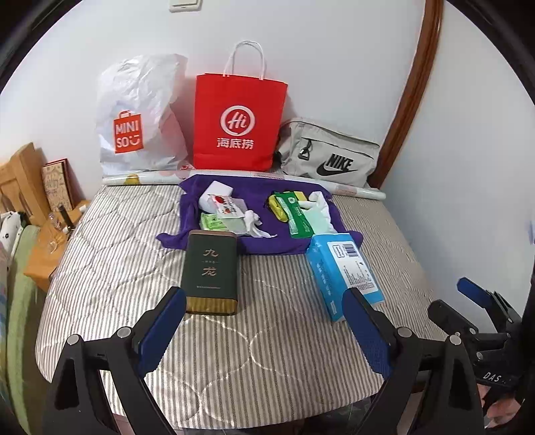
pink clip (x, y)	Pink clip not visible.
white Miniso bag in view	True.
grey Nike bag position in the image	(329, 157)
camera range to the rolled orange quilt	Not in frame.
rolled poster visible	True.
